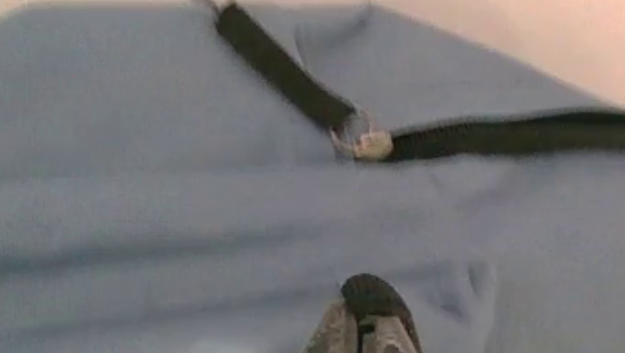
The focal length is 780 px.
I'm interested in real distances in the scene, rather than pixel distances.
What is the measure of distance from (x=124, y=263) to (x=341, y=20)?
109 millimetres

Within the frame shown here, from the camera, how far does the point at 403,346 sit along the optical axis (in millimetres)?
115

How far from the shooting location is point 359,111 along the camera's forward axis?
0.794ft

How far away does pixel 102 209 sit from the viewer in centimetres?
20.1

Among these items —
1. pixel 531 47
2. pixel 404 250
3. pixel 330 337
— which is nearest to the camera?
pixel 330 337

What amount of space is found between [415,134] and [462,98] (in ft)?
0.079

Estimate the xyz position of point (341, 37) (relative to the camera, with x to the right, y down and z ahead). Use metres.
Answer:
(0.010, -0.045, 0.256)

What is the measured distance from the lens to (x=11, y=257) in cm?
19.2

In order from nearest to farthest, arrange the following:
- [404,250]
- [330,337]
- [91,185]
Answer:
1. [330,337]
2. [91,185]
3. [404,250]

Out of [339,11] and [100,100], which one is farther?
[339,11]

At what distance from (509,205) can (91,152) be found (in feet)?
0.434

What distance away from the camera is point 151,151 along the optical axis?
215mm

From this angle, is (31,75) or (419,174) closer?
(31,75)

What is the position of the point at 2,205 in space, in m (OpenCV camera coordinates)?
(-0.075, 0.007, 0.194)

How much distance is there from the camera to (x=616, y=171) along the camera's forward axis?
0.904 ft

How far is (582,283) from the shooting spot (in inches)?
9.98

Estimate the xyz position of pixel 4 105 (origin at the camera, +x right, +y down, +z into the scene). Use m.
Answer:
(-0.077, -0.017, 0.202)

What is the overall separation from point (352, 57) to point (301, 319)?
0.090 m

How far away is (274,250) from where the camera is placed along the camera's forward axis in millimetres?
217

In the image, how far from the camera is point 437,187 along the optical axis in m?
0.245

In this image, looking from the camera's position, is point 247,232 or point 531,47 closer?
point 247,232

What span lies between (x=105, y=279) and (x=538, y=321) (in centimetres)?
13.3
